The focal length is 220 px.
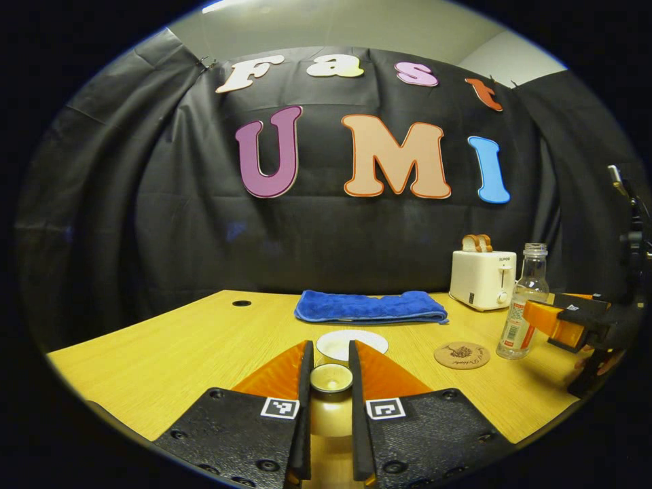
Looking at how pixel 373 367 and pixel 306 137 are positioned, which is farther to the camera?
pixel 306 137

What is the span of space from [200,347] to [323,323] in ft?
0.836

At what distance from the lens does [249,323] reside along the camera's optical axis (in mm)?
416

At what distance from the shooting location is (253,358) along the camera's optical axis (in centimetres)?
27.0

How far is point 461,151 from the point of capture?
585 mm

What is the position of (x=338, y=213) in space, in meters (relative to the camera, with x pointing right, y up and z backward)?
(0.037, 0.103, -0.632)

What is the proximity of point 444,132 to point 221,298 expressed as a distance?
979 mm

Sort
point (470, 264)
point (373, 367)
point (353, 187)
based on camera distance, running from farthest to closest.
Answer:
point (353, 187), point (470, 264), point (373, 367)

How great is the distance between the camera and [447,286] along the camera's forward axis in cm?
62.5

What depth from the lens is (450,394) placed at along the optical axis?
6.0 centimetres

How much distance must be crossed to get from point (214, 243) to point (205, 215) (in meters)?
0.114

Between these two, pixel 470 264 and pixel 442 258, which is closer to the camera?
pixel 470 264

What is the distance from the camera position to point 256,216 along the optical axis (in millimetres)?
657

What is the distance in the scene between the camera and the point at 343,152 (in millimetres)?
612

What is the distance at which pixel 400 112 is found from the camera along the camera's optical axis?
0.594 m

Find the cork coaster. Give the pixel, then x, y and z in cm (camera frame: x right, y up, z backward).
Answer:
(462, 354), at (20.6, -18.9, -24.2)

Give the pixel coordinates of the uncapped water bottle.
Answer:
[517, 307]

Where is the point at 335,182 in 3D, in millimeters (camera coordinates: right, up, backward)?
(28, 210, -622)

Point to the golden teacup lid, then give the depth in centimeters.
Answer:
[331,381], 10.0 centimeters

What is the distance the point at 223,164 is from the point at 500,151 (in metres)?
1.024
